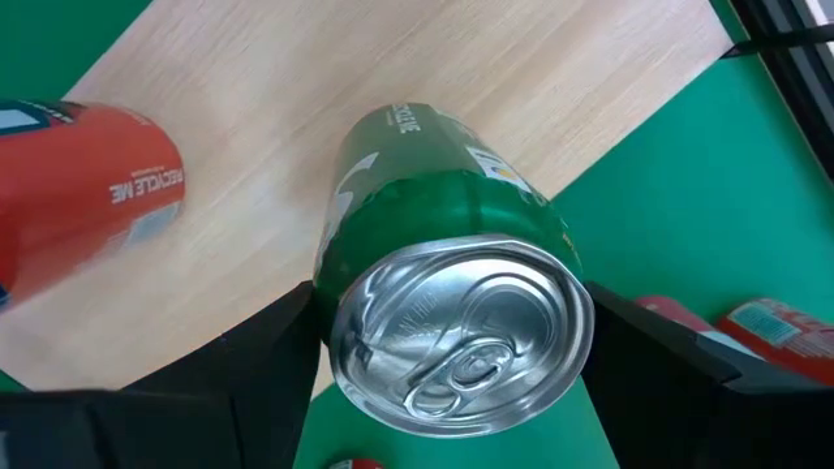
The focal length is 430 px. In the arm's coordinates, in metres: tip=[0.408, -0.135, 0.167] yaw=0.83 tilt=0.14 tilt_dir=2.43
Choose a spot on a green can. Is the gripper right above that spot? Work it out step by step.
Green can: at (450, 326)
Spot straight below the gripper: (454, 306)
Gap right in the image ≈ -0.003 m
Gap up in the image ≈ 0.005 m (measured in the arm's xy plane; from this camera angle, the point appears below the landing spot)
Image right, in the arm's axes = (cos(yaw), sin(yaw)) = (cos(0.83), sin(0.83)) = (0.675, 0.738)
Image up, in the arm's axes = (-sin(yaw), cos(yaw)) = (-0.738, 0.675)
Move = gap right × image right + gap up × image up = -0.003 × (0.675, 0.738) + 0.005 × (-0.738, 0.675) = (-0.006, 0.001) m
New position = tip + move = (0.408, -0.135) + (-0.006, 0.001) = (0.402, -0.134) m
Length of the move = √((-0.006)² + 0.001²) = 0.006 m
Lined up (within 0.02 m)? 0.006 < 0.02, so yes
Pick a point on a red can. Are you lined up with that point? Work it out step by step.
Red can: at (78, 183)
Spot straight below the gripper: (454, 306)
Gap right in the image ≈ -0.117 m
Gap up in the image ≈ 0.029 m
Image right, in the arm's axes = (cos(yaw), sin(yaw)) = (cos(0.83), sin(0.83)) = (0.675, 0.738)
Image up, in the arm's axes = (-sin(yaw), cos(yaw)) = (-0.738, 0.675)
Move = gap right × image right + gap up × image up = -0.117 × (0.675, 0.738) + 0.029 × (-0.738, 0.675) = (-0.100, -0.067) m
New position = tip + move = (0.408, -0.135) + (-0.100, -0.067) = (0.308, -0.202) m
Length of the move = √((-0.100)² + (-0.067)²) = 0.120 m
Lined up (within 0.02 m)? 0.120 ≥ 0.02, so no
